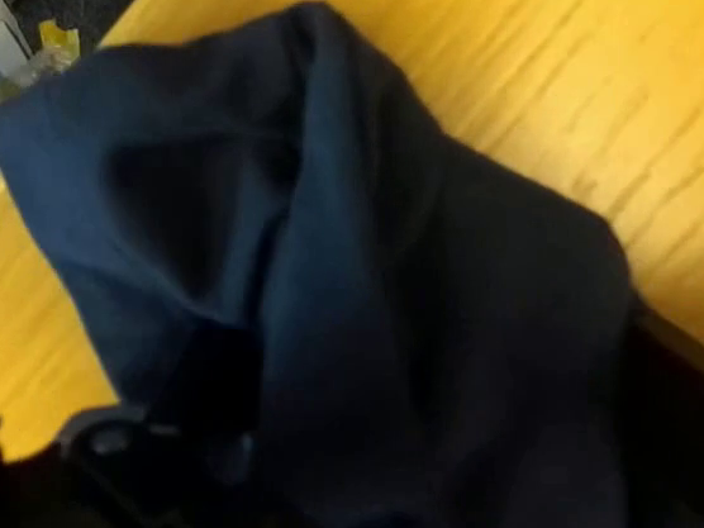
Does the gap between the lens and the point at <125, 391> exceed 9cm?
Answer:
yes
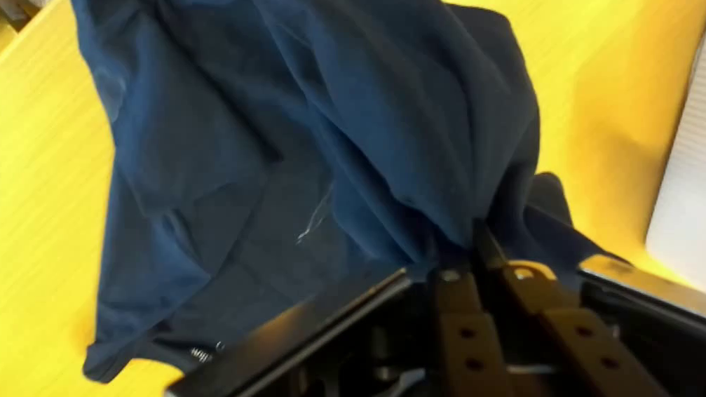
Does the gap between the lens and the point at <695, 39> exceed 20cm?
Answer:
yes
